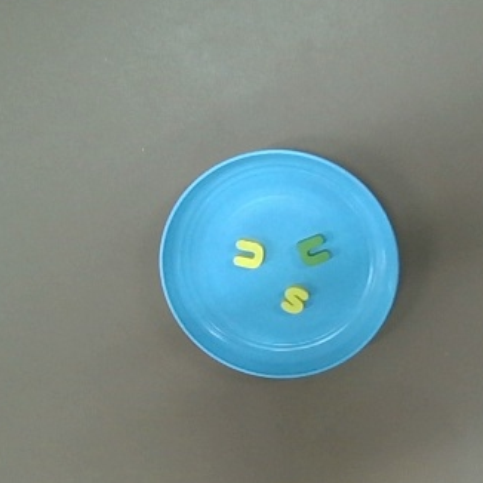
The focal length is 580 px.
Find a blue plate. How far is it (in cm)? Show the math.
Pixel: (274, 199)
Edges: (159, 263), (397, 263)
Size in the image = 397 - 159 = 238 px
Actual size ~ 19.7 cm
Depth = focal length * actual size / size in the image = 580 * 19.7 / 238 = 48.0 cm
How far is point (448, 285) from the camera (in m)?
0.511
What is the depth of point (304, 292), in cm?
49.9
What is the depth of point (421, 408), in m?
0.556
